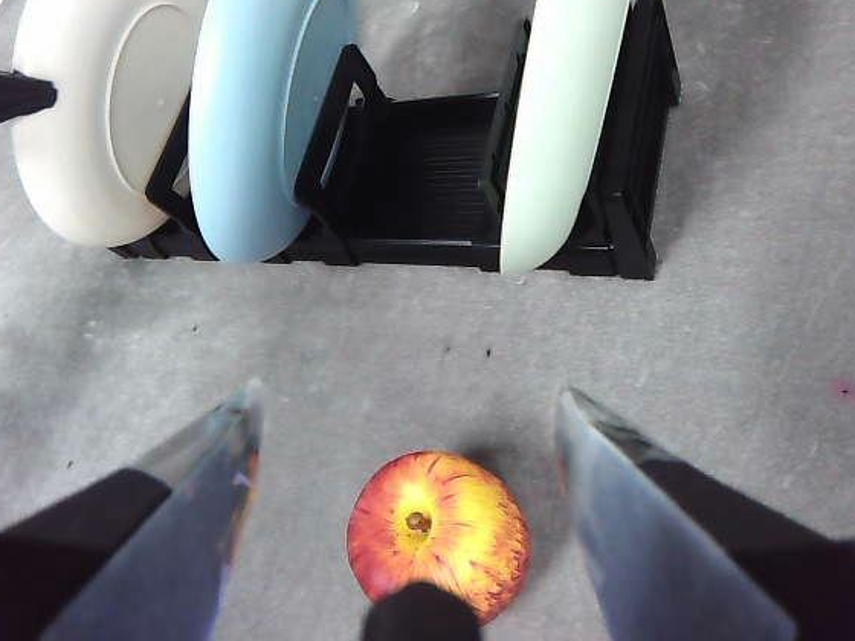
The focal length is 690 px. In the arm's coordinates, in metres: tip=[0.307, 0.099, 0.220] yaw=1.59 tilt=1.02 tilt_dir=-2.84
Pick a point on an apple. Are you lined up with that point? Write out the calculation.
Apple: at (437, 527)
Spot straight below the gripper: (606, 586)
Gap right in the picture ≈ -0.052 m
Gap up in the picture ≈ 0.015 m
Picture right, in the arm's axes = (cos(yaw), sin(yaw)) = (cos(1.59), sin(1.59)) = (-0.019, 1.000)
Picture up, in the arm's axes = (-sin(yaw), cos(yaw)) = (-1.000, -0.019)
Move = gap right · picture right + gap up · picture up = -0.052 · (-0.019, 1.000) + 0.015 · (-1.000, -0.019) = (-0.014, -0.052) m
New position = tip + move = (0.307, 0.099) + (-0.014, -0.052) = (0.293, 0.047) m
Length of the move = √((-0.014)² + (-0.052)²) = 0.054 m
Lined up (within 0.02 m)? 0.054 ≥ 0.02, so no
